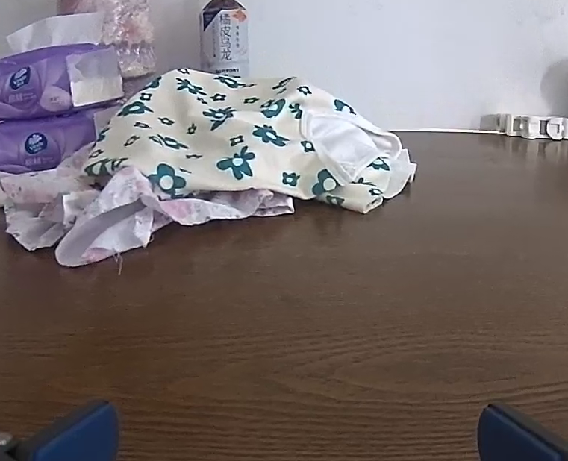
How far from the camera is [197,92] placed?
53.6 centimetres

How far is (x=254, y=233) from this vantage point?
38.9 cm

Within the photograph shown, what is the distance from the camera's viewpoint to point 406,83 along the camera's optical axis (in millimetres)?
746

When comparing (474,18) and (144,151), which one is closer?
(144,151)

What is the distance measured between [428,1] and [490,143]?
0.218m

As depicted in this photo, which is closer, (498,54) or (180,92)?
(180,92)

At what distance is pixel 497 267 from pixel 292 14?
516mm

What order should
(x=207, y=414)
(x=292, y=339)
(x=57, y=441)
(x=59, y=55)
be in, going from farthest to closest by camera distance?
(x=59, y=55), (x=292, y=339), (x=207, y=414), (x=57, y=441)

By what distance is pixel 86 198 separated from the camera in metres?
0.365

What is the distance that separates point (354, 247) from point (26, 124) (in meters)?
0.376

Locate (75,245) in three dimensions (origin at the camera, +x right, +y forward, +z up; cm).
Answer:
(-13.5, 34.2, -0.8)

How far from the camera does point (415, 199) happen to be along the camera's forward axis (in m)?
0.456

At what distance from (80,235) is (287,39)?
483 mm

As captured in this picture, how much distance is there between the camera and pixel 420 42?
2.383 ft

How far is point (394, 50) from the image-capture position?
0.730 m

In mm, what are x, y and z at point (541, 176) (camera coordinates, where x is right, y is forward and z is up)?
(262, 526, 59)

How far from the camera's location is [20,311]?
0.940ft

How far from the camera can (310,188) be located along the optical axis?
438mm

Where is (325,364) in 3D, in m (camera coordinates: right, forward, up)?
(0.018, 0.235, -0.058)

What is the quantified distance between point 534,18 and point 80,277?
0.702 m

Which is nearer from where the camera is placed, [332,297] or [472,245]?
[332,297]

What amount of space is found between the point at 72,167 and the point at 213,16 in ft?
0.939

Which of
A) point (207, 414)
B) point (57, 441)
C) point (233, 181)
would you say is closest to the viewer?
point (57, 441)
